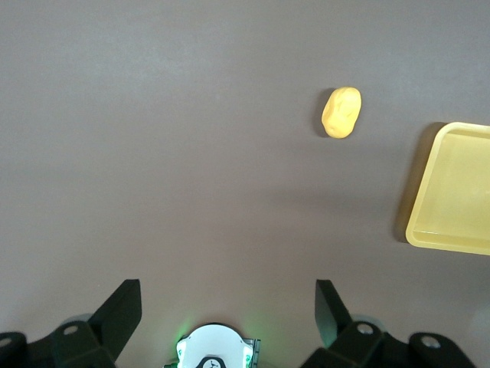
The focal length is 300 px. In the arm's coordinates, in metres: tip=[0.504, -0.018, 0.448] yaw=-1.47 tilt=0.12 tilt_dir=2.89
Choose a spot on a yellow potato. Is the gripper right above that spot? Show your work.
Yellow potato: pixel (342, 107)
Spot straight below the gripper: (251, 173)
Error right in the image ≈ 0.166 m
Error up in the image ≈ 0.123 m
Image right, in the arm's axes = (cos(yaw), sin(yaw)) = (cos(-1.47), sin(-1.47)) = (0.101, -0.995)
Image up, in the arm's axes = (-sin(yaw), cos(yaw)) = (0.995, 0.101)
Move = error right × image right + error up × image up = 0.166 × (0.101, -0.995) + 0.123 × (0.995, 0.101) = (0.139, -0.153) m
Target = tip + move = (0.504, -0.018) + (0.139, -0.153) = (0.643, -0.171) m
Length of the move = √(0.139² + (-0.153)²) = 0.207 m
Lined up (within 0.02 m)? 0.207 ≥ 0.02, so no
